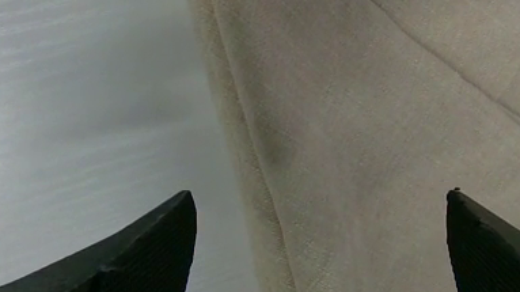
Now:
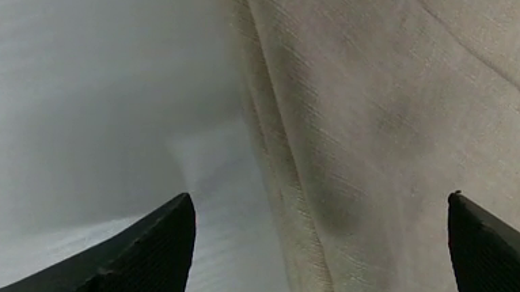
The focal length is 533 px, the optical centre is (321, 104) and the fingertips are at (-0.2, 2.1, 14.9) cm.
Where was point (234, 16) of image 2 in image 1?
out of view
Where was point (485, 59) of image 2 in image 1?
[427, 45]
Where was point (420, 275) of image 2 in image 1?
[370, 240]
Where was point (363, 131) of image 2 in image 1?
[309, 98]
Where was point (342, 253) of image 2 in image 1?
[294, 210]
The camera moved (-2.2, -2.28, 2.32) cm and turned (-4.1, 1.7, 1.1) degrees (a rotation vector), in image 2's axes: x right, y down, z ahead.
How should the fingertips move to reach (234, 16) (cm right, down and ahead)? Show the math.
In image 1: out of view, so can't triangulate
Depth by eye ~ 13.7 cm
Right of the camera = (x - centre x) * depth / focal length = (234 - 321) * 13.7 / 533 = -2.2 cm
Down from the camera = (y - centre y) * depth / focal length = (16 - 104) * 13.7 / 533 = -2.3 cm
Offset = (right, down, depth) - fingertips = (-2.2, -2.3, 13.7) - (-0.2, 2.1, 14.9) = (-2.0, -4.4, -1.2) cm
Between the fingers? no
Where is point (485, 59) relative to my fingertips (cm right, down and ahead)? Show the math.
In image 1: (427, 45)
Lens distortion: small
Corrected for the turn = (427, 45) rotated by (4.1, -1.7, -1.1) degrees = (410, 5)
Parallax in x = 410 - 485 = -75 px
Pixels from centre = 410 - 321 = 89 px
Depth = (focal length * move right - pixels from centre * move ahead) / parallax = (533 * (-2.2) - 89 * 2.32) / (-75) = (-1172.6 - 206.48) / (-75) = -1379.08 / (-75) = 18.4 cm
Right of the camera = (x - centre x) * depth / focal length = (485 - 321) * 18.4 / 533 = 5.7 cm
Down from the camera = (y - centre y) * depth / focal length = (59 - 104) * 18.4 / 533 = -1.6 cm
Offset = (right, down, depth) - fingertips = (5.7, -1.6, 18.4) - (-0.2, 2.1, 14.9) = (5.9, -3.7, 3.5) cm
Between the fingers? no
